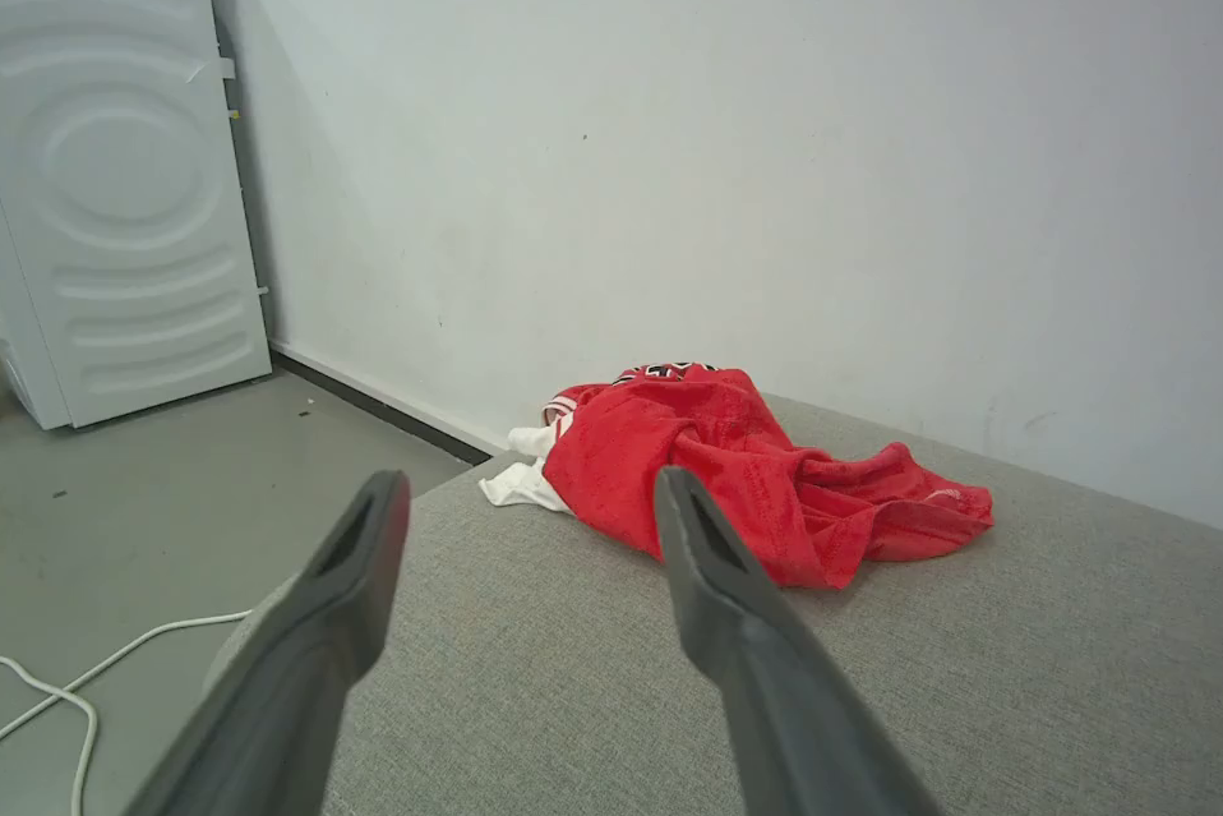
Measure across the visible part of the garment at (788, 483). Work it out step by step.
Real size: about 24.7 cm
Edge pixels: (561, 434), (987, 527)
Apparent size = sqrt((987 - 561)^2 + (527 - 434)^2) = 436 px
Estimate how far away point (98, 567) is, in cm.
93.9
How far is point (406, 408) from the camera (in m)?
1.335
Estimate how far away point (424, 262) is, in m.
1.131
